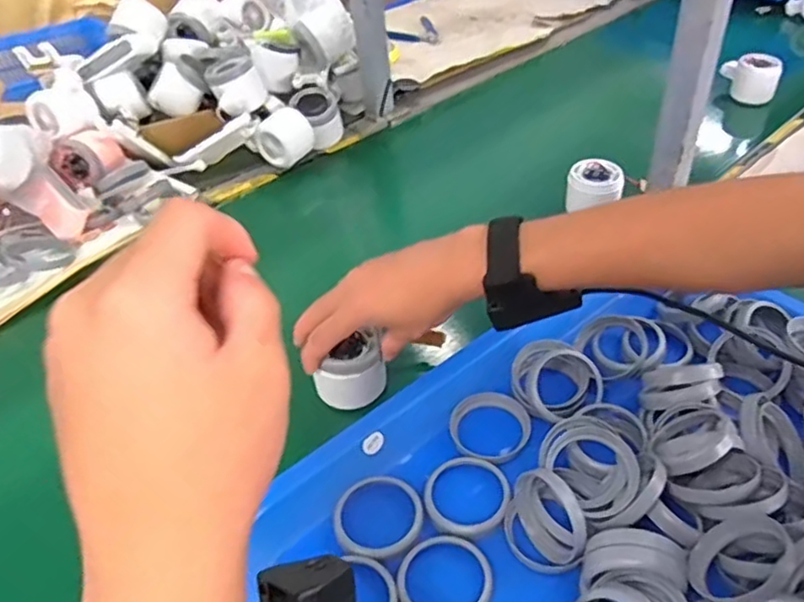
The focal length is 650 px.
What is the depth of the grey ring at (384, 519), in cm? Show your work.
Edge pixels: (332, 519), (424, 519)
Actual span ≈ 6.1 cm
Apparent span = 424 − 332 = 92 px
Depth = focal length × actual span ÷ apparent span = 650 × 6.1 ÷ 92 = 43.1 cm
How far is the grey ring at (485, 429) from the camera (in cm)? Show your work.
Edge pixels: (449, 428), (531, 428)
Actual span ≈ 6.1 cm
Apparent span = 531 − 449 = 82 px
Depth = focal length × actual span ÷ apparent span = 650 × 6.1 ÷ 82 = 48.4 cm
